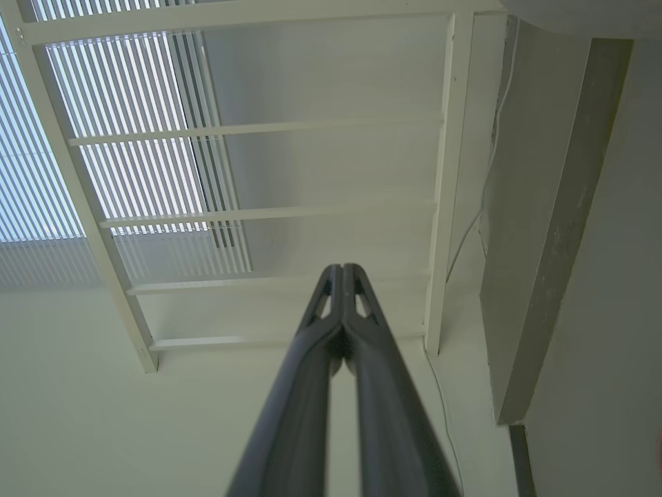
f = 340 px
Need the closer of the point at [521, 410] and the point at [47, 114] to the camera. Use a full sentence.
In the comparison between the point at [521, 410] and the point at [47, 114], the closer to the camera is the point at [47, 114].
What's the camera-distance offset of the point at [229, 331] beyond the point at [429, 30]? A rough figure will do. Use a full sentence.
The depth of the point at [229, 331] exceeds that of the point at [429, 30] by 227 millimetres.
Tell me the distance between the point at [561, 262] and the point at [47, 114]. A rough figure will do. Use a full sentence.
Measured in 3D, the distance from the point at [561, 262] to the point at [47, 114] is 1100 millimetres.
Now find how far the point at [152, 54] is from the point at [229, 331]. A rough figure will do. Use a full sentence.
The 3D distance between the point at [229, 331] and the point at [152, 54] comes to 761 millimetres.
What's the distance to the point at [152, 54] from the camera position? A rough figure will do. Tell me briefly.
The point at [152, 54] sits 748 millimetres from the camera.
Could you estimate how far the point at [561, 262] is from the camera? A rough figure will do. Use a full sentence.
In this image, the depth of the point at [561, 262] is roughly 671 millimetres.
